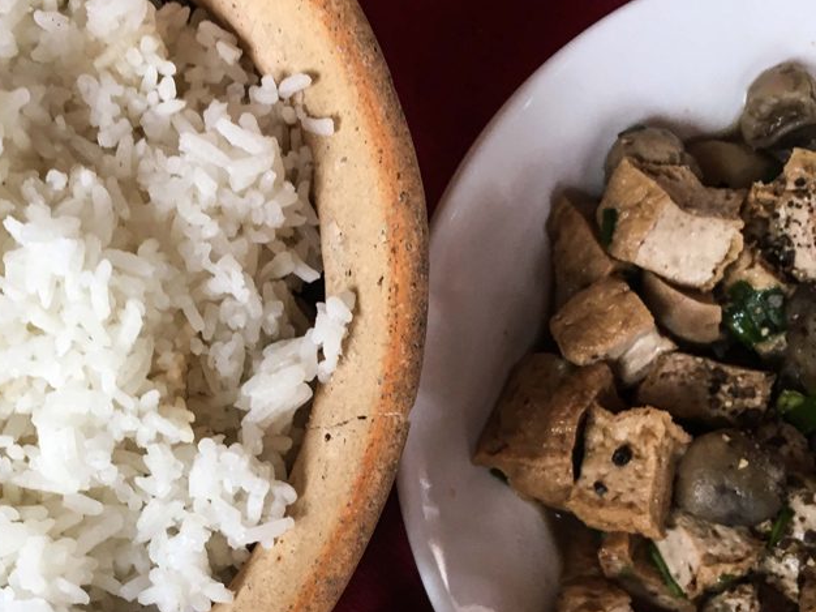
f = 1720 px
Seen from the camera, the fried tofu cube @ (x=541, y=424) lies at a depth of 31.1 cm.
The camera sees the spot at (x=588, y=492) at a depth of 31.6 cm.
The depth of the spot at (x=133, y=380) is 27.5 cm.
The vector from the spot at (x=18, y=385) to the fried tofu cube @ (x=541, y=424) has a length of 9.6 cm.
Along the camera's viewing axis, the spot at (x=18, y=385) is 27.6 cm out.
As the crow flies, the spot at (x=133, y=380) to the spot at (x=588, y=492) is 9.1 cm.
